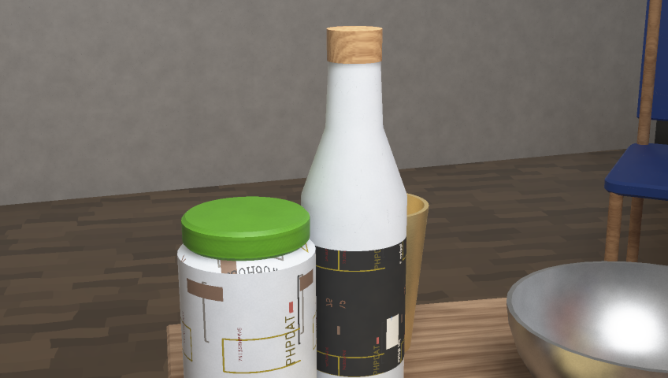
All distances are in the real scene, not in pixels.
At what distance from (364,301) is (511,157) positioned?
11.787 feet

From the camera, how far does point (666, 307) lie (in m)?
0.595

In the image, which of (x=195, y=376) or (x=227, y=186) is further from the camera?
(x=227, y=186)

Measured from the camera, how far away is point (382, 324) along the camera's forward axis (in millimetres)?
496

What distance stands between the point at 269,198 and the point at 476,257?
232.7 centimetres

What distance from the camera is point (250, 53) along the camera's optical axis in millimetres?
3480

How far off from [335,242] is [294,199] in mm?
2902

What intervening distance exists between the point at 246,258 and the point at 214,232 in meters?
0.020

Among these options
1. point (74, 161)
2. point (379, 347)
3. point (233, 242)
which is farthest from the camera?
point (74, 161)

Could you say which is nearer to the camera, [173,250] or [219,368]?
[219,368]

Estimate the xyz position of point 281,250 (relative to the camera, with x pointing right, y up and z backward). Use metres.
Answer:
(-0.026, -0.030, -0.443)

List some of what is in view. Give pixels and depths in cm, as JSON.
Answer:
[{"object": "jar", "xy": [247, 290], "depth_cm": 43.8}]

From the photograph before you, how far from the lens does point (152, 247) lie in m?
2.854

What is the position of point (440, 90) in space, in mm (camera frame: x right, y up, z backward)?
(455, 421, -3789)

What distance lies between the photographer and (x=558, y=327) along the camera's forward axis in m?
0.590

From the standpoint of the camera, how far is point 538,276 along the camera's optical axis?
0.585 metres

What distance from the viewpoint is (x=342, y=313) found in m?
0.491

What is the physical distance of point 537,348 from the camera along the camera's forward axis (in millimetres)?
494
